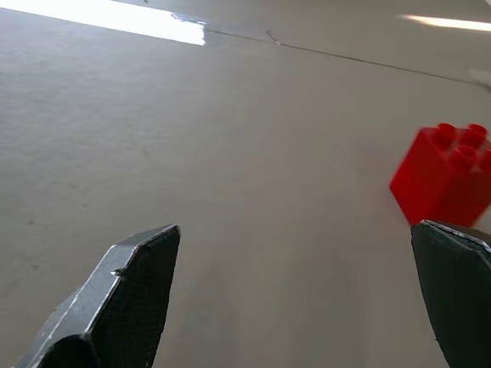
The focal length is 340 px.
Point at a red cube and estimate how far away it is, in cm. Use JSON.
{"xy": [454, 174], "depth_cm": 13.7}
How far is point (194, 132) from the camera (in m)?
0.185
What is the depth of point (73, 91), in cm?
19.8
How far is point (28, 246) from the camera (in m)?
0.124
